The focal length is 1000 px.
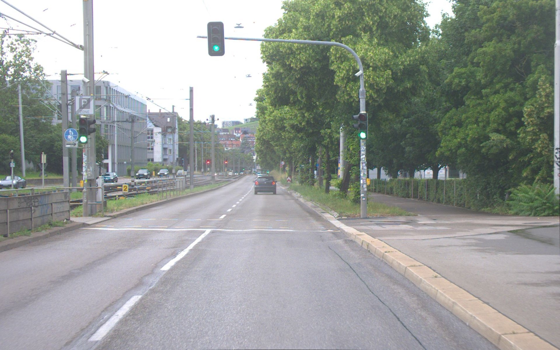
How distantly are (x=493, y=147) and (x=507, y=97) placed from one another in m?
2.17

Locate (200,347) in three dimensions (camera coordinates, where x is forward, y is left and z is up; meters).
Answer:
(8.45, 0.66, -1.48)

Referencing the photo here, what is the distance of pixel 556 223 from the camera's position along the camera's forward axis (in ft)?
81.8

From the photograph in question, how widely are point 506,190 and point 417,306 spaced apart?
23353 mm

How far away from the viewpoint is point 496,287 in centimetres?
1153

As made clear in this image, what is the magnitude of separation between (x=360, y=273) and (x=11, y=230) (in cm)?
849

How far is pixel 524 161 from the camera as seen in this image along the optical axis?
106 feet

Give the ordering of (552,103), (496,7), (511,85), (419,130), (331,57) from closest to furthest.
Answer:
(552,103), (511,85), (496,7), (331,57), (419,130)

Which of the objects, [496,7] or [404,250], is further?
[496,7]

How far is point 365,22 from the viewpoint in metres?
36.2

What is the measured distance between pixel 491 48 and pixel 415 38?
7.89 meters

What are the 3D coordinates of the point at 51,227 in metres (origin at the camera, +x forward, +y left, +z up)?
(23.15, 5.25, -1.29)

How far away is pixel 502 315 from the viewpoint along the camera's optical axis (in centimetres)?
936

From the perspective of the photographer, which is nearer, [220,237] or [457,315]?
[457,315]

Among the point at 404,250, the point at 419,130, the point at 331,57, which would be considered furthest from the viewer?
the point at 419,130

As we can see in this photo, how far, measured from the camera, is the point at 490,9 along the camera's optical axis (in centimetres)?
3338

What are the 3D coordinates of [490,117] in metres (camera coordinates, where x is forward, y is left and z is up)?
(32.44, -6.90, 1.73)

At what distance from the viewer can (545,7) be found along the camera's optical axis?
31.6 metres

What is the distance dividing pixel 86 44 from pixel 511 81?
1367 centimetres

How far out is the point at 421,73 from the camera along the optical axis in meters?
36.9

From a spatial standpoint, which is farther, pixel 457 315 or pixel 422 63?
pixel 422 63

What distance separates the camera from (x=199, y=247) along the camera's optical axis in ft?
64.5

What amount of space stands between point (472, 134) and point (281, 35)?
8.60m
